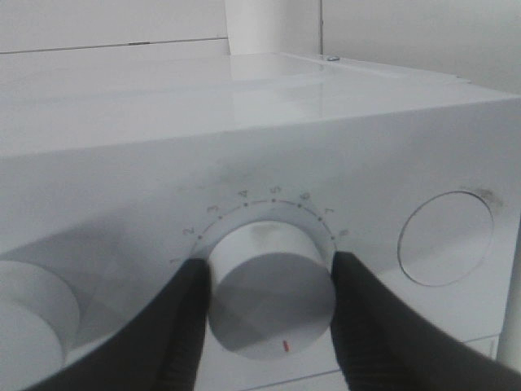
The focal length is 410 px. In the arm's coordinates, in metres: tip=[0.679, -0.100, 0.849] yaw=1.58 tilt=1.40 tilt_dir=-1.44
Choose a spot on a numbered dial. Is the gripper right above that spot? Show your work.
Numbered dial: at (269, 305)
Where the gripper would land: (261, 286)
Gap right in the picture ≈ 0.011 m
Gap up in the picture ≈ 0.004 m
Picture right, in the arm's axes = (cos(yaw), sin(yaw)) = (cos(1.58), sin(1.58)) = (-0.009, 1.000)
Picture up, in the arm's axes = (-sin(yaw), cos(yaw)) = (-1.000, -0.009)
Move = gap right · picture right + gap up · picture up = 0.011 · (-0.009, 1.000) + 0.004 · (-1.000, -0.009) = (-0.004, 0.011) m
Target = tip + move = (0.679, -0.100) + (-0.004, 0.011) = (0.675, -0.089) m
Distance to move = √((-0.004)² + 0.011²) = 0.012 m
Lined up (within 0.02 m)? 0.012 < 0.02, so yes
